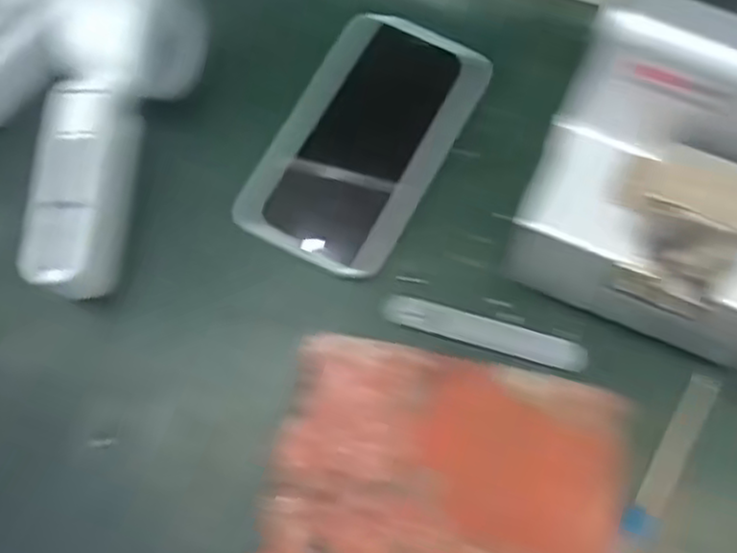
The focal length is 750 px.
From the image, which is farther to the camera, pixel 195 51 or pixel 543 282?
pixel 195 51

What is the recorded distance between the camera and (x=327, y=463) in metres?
0.319

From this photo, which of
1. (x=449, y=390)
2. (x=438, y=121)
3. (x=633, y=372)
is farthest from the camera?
(x=438, y=121)

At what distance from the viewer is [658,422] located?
0.353m

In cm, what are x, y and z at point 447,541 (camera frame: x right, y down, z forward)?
(3.4, 11.1, 31.2)

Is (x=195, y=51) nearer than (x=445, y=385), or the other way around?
(x=445, y=385)

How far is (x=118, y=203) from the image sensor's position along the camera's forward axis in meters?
0.380

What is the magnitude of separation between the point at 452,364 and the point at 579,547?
0.303ft

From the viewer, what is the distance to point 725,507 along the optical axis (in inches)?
13.48

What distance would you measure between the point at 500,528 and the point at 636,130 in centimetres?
17.7

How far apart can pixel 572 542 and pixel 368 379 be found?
0.358 feet

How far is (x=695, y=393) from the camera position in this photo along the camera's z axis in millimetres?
357

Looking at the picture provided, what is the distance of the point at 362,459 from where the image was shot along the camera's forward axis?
31.9 centimetres

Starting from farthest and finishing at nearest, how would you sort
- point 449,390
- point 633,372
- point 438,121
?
point 438,121 → point 633,372 → point 449,390

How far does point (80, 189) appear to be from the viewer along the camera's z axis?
36.0cm

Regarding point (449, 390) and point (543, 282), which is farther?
point (543, 282)

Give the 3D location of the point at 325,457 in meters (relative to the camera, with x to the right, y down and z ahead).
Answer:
(-0.017, 0.076, 0.319)

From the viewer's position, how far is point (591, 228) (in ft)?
1.009

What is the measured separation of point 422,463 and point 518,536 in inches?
1.96

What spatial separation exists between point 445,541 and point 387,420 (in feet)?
0.181

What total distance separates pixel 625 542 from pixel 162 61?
0.325 meters

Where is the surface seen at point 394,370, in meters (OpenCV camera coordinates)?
(0.013, 0.041, 0.327)

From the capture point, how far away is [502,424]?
12.67 inches
